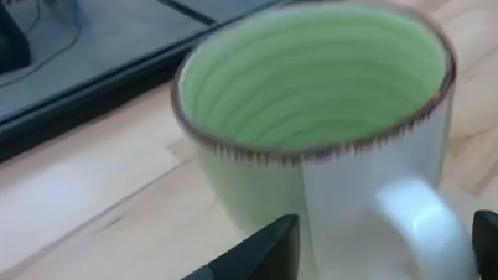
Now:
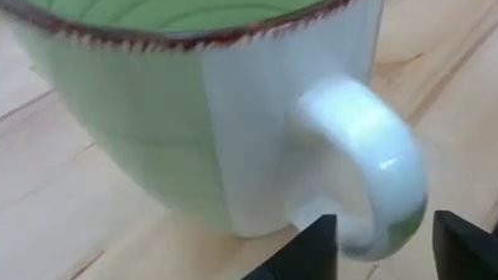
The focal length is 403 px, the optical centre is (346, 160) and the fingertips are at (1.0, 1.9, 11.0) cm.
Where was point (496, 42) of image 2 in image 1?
out of view
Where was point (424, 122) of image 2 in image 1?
[490, 189]
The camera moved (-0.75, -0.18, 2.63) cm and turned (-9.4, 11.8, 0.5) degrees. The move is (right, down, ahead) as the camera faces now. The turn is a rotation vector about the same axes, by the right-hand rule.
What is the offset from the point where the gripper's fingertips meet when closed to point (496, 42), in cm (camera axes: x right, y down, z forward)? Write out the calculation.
Same point in image 1: out of view, so can't triangulate
Depth by eye ~ 24.6 cm
Right of the camera = (x - centre x) * depth / focal length = (496 - 346) * 24.6 / 403 = 9.2 cm
Down from the camera = (y - centre y) * depth / focal length = (42 - 160) * 24.6 / 403 = -7.2 cm
Offset = (right, down, depth) - fingertips = (9.2, -7.2, 24.6) - (1.0, 1.9, 11.0) = (8.2, -9.1, 13.6) cm
Between the fingers? no
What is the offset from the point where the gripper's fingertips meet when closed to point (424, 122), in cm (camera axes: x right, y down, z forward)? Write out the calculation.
Same point in image 1: (490, 189)
Lens distortion: small
Corrected for the turn = (490, 189) rotated by (9.4, -11.8, -0.5) degrees = (402, 122)
Disparity in x = 402 - 424 = -22 px
Pixels from centre = 402 - 346 = 56 px
Depth = (focal length * move right - pixels from centre * move ahead) / disparity = (403 * (-0.75) - 56 * 2.63) / (-22) = (-302.25 - 147.28) / (-22) = -449.53 / (-22) = 20.4 cm
Right of the camera = (x - centre x) * depth / focal length = (424 - 346) * 20.4 / 403 = 3.9 cm
Down from the camera = (y - centre y) * depth / focal length = (122 - 160) * 20.4 / 403 = -1.9 cm
Offset = (right, down, depth) - fingertips = (3.9, -1.9, 20.4) - (1.0, 1.9, 11.0) = (2.9, -3.8, 9.4) cm
Between the fingers? no
